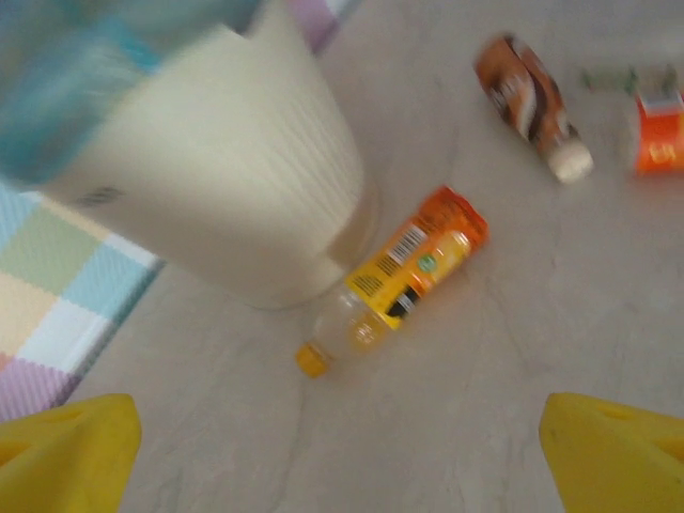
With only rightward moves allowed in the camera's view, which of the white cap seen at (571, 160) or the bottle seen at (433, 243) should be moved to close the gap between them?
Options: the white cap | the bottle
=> the bottle
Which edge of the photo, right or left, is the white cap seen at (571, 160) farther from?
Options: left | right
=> left
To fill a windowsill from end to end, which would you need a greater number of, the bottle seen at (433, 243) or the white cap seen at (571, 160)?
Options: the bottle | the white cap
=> the white cap
